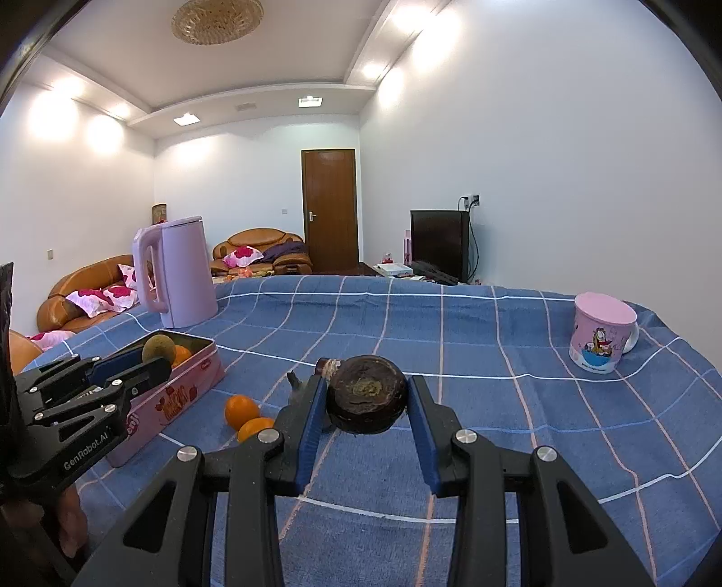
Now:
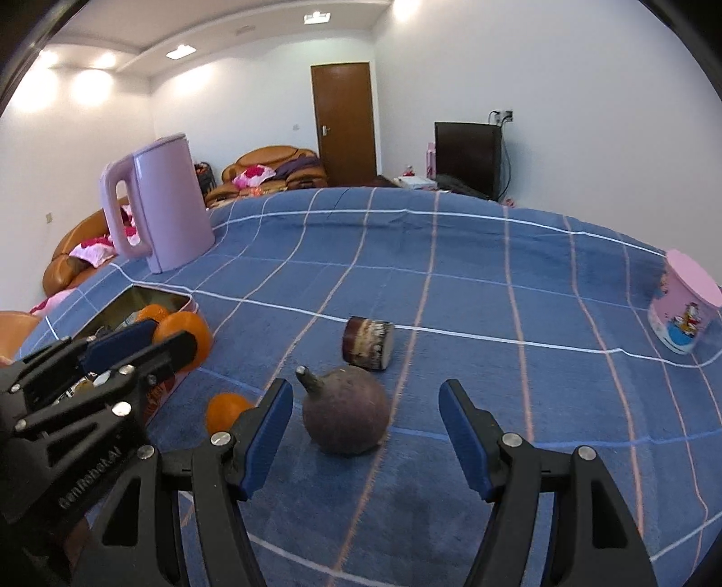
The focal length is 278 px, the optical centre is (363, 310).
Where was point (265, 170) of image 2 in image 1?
[254, 251]
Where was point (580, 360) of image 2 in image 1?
[490, 384]
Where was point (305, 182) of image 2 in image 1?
[291, 266]
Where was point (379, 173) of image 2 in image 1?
[361, 260]
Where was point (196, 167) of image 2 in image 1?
hidden
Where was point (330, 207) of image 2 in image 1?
[311, 290]
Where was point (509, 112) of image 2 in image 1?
[476, 196]
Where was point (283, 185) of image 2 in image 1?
[270, 268]
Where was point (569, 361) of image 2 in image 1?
[480, 385]
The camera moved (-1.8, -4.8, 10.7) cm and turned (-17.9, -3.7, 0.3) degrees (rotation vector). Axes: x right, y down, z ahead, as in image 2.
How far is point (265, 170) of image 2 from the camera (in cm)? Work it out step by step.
In image 1: (254, 251)
Lens distortion: too large to triangulate
Depth ≈ 291.0 cm
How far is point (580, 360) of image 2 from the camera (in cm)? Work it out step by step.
In image 1: (490, 384)
Lens distortion: too large to triangulate
Depth ≈ 17.2 cm
